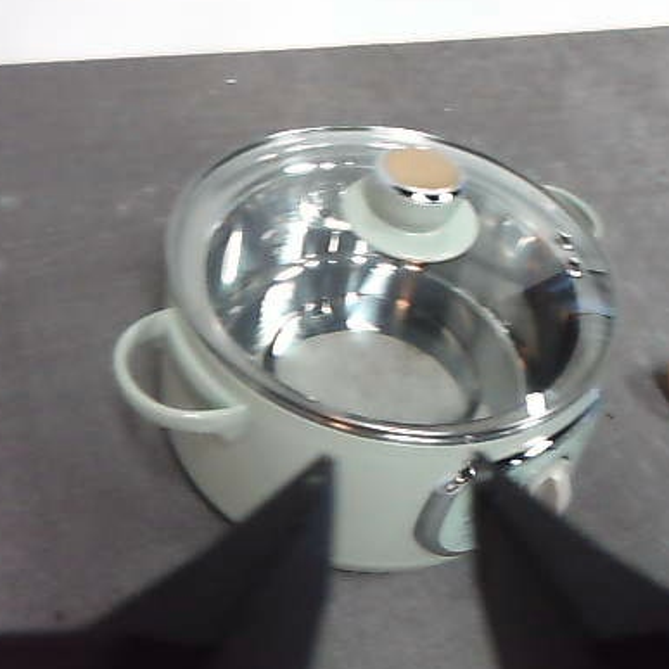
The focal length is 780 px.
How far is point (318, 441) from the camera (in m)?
0.336
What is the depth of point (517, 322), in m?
0.493
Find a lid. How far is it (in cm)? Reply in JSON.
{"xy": [407, 293], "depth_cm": 52.1}
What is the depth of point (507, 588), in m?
0.102
